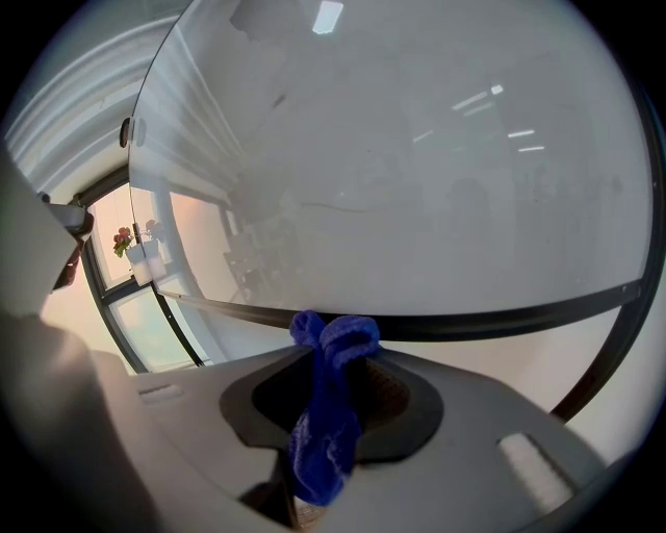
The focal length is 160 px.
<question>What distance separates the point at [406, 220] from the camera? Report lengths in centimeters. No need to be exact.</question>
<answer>7 cm</answer>
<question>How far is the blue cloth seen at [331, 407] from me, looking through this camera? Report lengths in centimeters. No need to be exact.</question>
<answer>8 cm</answer>
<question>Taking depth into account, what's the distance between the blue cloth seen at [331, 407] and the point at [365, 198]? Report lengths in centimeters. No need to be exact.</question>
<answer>13 cm</answer>
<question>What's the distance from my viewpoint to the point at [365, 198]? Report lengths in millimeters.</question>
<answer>72 mm</answer>
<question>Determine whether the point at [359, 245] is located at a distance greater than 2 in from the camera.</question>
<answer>yep</answer>
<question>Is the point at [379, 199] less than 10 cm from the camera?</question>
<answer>yep</answer>
